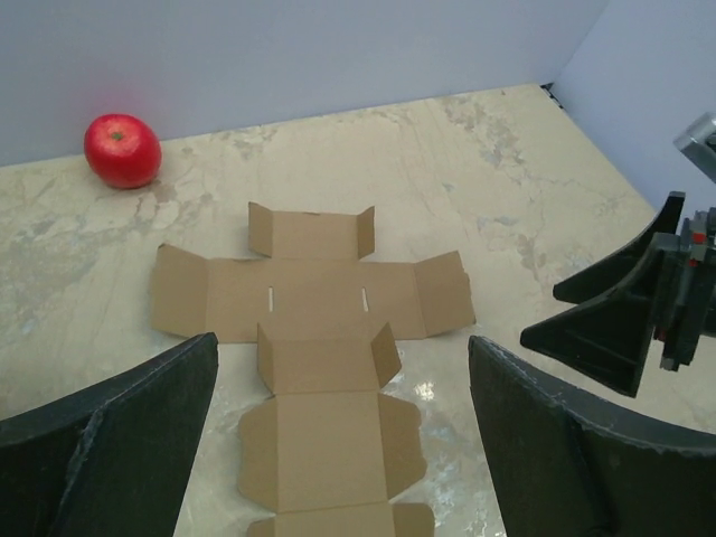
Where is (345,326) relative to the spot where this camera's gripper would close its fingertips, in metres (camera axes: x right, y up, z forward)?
(-0.014, -0.034, 0.328)

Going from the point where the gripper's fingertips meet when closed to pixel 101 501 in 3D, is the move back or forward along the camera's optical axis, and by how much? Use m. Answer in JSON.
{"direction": "back", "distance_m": 0.066}

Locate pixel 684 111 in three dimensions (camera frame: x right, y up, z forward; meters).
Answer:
(0.502, 0.253, 0.678)

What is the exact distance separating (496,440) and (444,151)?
1.957ft

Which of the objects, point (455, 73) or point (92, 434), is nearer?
point (92, 434)

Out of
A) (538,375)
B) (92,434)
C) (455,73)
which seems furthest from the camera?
(455,73)

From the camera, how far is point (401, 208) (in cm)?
58.3

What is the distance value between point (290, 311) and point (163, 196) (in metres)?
0.205

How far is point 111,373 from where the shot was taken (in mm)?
396

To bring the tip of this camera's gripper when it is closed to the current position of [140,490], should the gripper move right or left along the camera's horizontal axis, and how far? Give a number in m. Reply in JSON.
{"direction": "left", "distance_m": 0.042}

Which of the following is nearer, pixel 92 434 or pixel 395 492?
pixel 92 434

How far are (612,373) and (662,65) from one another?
0.650 metres

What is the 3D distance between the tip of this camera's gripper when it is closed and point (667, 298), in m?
0.199

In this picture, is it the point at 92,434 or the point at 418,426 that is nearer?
the point at 92,434

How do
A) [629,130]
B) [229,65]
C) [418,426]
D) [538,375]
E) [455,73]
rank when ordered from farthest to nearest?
[629,130]
[455,73]
[229,65]
[418,426]
[538,375]

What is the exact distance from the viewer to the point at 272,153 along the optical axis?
0.578m

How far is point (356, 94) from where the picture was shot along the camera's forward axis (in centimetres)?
63.9

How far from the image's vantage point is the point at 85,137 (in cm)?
45.2

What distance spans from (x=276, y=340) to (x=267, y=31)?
1.144 ft

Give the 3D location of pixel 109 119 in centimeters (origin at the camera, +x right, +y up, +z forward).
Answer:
(-26.9, 16.1, 45.3)

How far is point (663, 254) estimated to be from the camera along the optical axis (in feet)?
0.768

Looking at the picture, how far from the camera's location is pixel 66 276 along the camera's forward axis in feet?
1.415

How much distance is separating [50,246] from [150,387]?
0.442 metres

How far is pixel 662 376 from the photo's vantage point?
0.541 m

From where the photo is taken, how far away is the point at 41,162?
490 millimetres

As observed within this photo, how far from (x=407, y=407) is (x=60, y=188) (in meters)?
0.448

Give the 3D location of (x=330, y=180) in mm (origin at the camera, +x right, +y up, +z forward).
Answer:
(-46, 121, 578)
